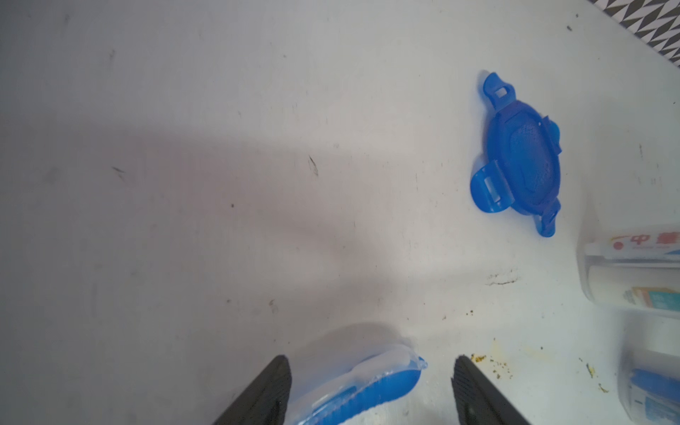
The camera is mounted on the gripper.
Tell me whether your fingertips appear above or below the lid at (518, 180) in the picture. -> below
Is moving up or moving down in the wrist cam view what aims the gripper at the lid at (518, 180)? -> up
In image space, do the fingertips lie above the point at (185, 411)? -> yes
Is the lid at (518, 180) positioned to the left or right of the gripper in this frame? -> right
